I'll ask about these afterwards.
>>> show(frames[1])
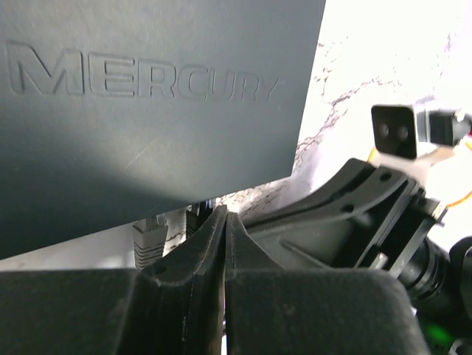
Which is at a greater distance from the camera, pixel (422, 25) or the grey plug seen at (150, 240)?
Pixel (422, 25).

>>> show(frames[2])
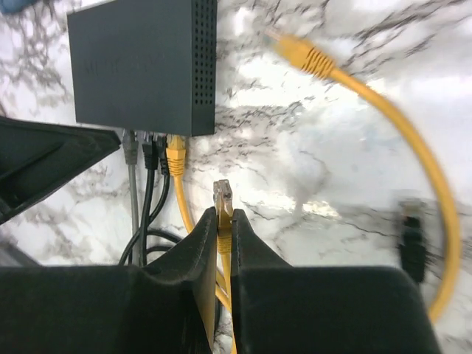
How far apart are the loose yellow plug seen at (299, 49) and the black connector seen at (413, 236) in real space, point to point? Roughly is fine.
Approximately 0.11 metres.

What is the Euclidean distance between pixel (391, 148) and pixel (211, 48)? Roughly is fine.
Approximately 0.13 metres.

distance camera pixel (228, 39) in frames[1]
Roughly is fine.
Approximately 0.11 metres.

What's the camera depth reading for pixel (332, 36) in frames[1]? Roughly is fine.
Approximately 0.21 metres.

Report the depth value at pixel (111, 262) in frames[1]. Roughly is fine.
Approximately 0.13 metres.

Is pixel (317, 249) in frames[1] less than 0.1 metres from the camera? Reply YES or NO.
NO.

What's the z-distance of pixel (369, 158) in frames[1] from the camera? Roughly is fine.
Approximately 0.35 metres.

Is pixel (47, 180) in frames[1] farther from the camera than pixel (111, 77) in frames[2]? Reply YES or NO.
NO.

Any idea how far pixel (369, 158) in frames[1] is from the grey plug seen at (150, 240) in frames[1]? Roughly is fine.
Approximately 0.31 metres.

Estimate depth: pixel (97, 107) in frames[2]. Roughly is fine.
Approximately 0.26 metres.

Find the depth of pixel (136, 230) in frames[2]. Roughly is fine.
Approximately 0.28 metres.

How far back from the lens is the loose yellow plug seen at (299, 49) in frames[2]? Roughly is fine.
Approximately 0.15 metres.

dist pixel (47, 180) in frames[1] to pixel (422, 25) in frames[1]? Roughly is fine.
Approximately 0.42 metres.

